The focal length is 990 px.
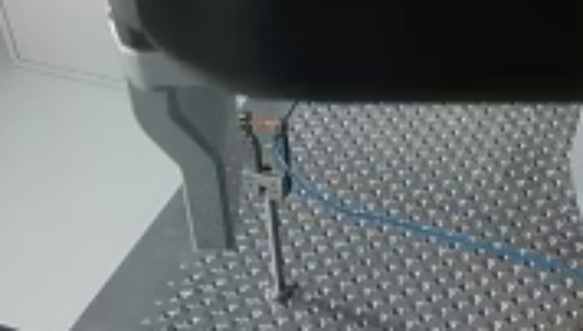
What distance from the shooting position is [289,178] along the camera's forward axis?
0.679 m

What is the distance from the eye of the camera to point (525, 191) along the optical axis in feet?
2.720

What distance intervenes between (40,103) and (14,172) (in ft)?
0.757

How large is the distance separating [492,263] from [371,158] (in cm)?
16.1

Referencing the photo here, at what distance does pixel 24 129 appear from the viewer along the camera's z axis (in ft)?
7.048

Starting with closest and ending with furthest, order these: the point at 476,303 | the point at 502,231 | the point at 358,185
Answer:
the point at 476,303, the point at 502,231, the point at 358,185

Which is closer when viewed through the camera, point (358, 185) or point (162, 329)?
point (162, 329)

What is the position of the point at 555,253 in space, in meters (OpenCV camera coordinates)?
(0.206, 0.069, 0.771)

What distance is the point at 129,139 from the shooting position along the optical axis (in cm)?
209.8

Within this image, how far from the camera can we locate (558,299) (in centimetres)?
73.2

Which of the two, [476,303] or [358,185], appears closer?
[476,303]

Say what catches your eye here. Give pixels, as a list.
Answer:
- cable [473,244]

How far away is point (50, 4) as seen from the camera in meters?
2.144

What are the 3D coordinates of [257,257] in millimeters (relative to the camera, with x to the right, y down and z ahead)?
(-27, 73, 789)

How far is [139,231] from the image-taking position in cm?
187.8

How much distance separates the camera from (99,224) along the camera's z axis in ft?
6.240

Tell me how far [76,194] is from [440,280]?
1324 mm

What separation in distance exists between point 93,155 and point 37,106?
0.236 m
